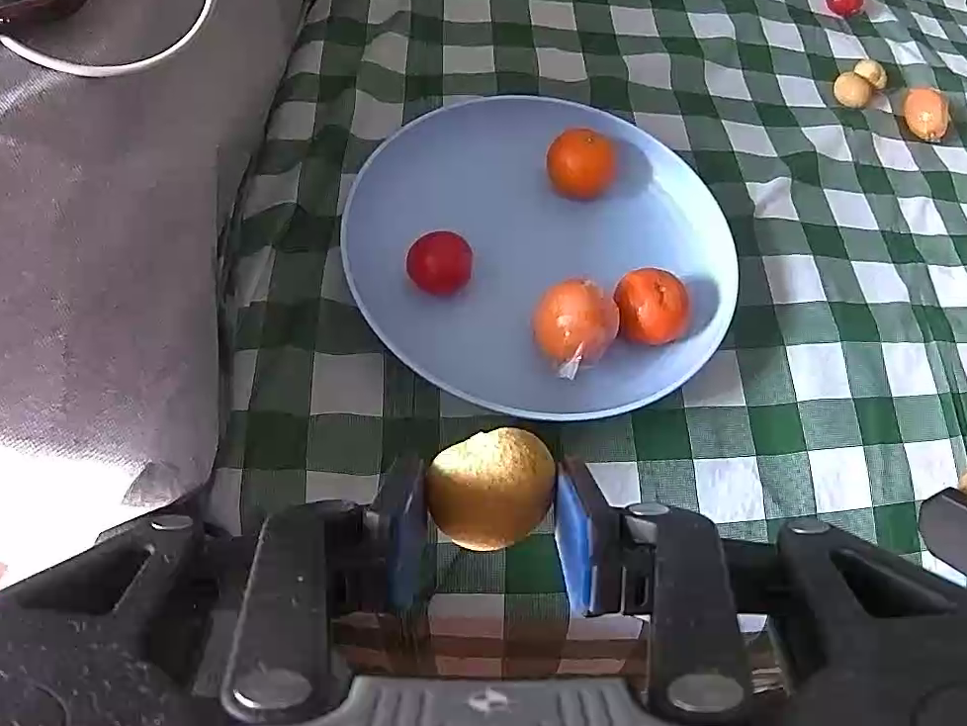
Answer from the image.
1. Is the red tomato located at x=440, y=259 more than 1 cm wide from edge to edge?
yes
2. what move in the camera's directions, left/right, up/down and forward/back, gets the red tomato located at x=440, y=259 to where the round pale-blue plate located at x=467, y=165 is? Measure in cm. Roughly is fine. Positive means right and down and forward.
1, -5, 5
